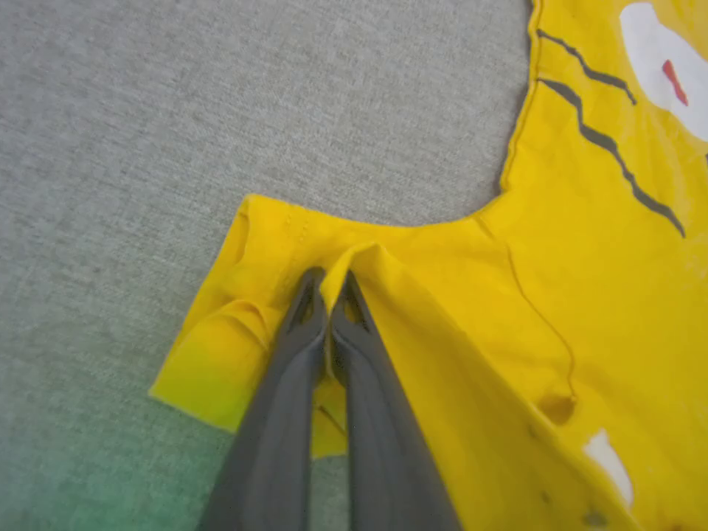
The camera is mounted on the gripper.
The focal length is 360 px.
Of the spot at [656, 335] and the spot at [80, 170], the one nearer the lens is the spot at [80, 170].
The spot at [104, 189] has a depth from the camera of 8.7 centimetres.
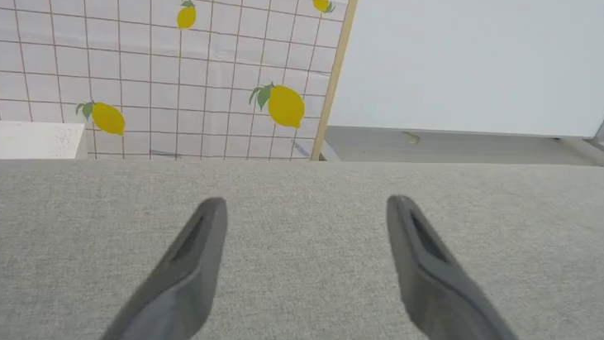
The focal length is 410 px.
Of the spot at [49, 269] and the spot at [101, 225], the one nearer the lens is the spot at [49, 269].
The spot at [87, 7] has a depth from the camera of 64.2 centimetres.
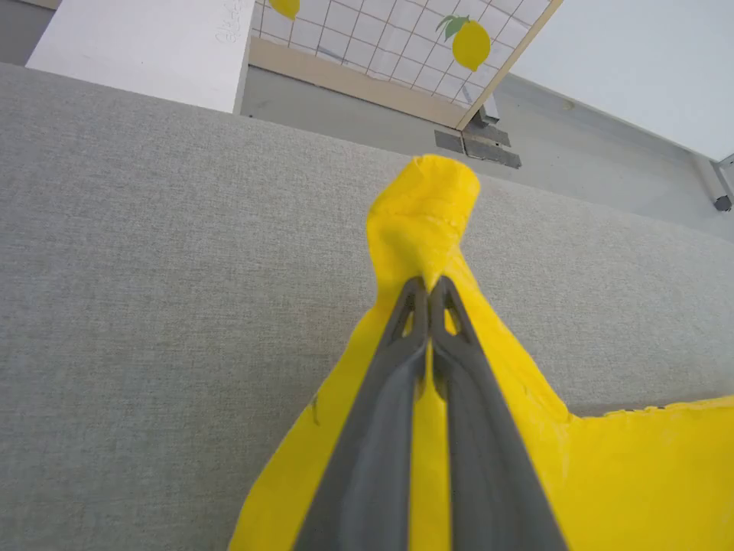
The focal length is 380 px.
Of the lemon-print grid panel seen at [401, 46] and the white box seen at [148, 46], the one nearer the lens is the white box.
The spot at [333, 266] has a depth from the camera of 22.0 centimetres.
